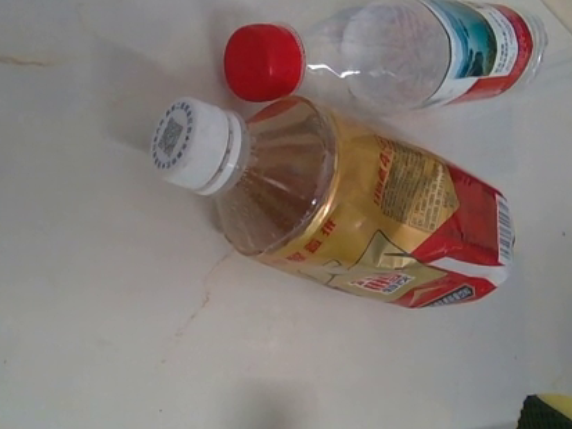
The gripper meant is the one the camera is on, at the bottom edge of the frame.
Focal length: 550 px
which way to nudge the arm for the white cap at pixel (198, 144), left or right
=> Looks like left.
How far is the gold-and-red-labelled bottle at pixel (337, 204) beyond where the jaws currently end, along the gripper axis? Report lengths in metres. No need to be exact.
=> Looks like 0.11m.
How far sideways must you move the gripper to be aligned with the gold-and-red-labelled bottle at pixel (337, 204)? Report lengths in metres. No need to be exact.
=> 0.03m right, more or less.
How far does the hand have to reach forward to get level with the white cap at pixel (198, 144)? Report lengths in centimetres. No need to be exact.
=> I'd say 10cm.
